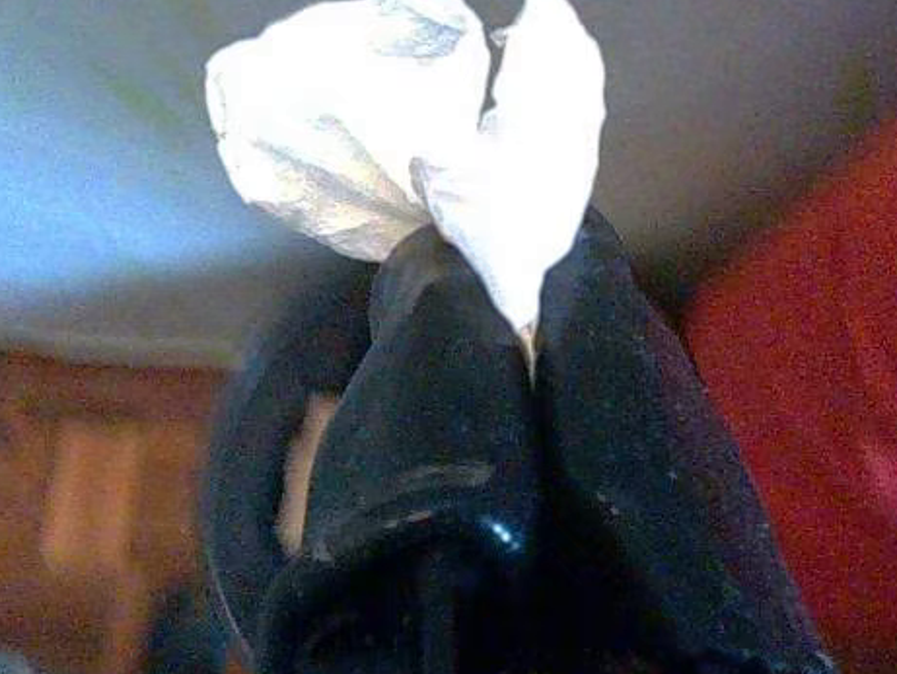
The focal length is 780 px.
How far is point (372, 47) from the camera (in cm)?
8.5
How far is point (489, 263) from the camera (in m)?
0.068
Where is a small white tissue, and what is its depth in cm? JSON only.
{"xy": [355, 131], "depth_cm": 8.5}
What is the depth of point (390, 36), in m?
0.085
